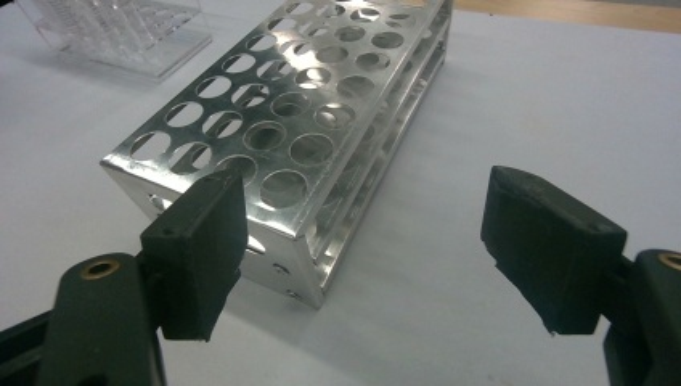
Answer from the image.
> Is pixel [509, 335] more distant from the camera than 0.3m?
no
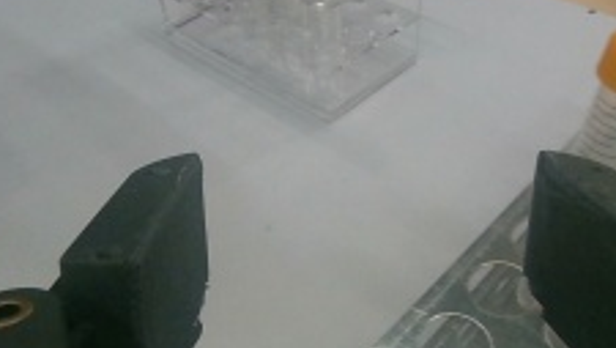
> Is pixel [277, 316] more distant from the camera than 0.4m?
no
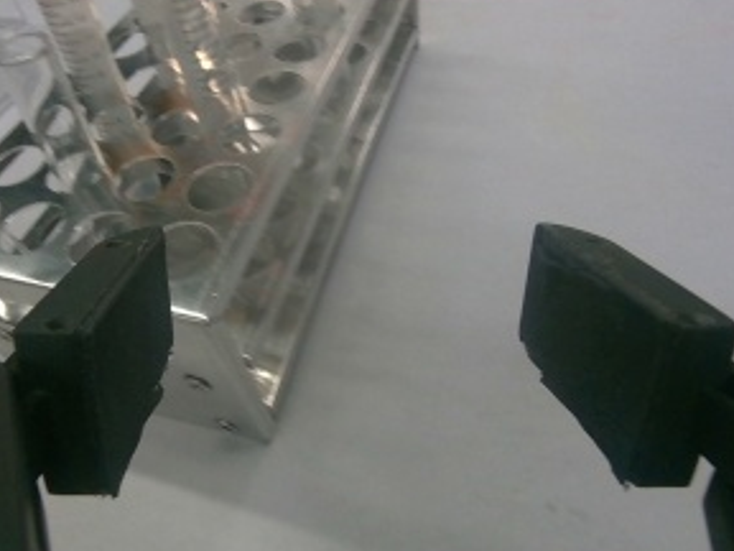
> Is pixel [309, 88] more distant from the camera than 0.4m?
no
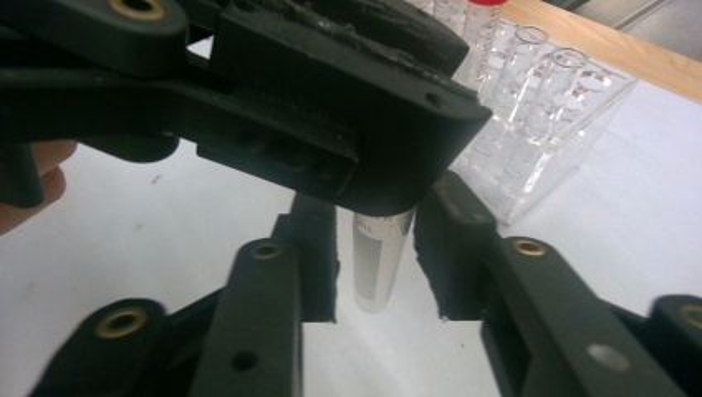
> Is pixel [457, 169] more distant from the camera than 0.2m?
yes
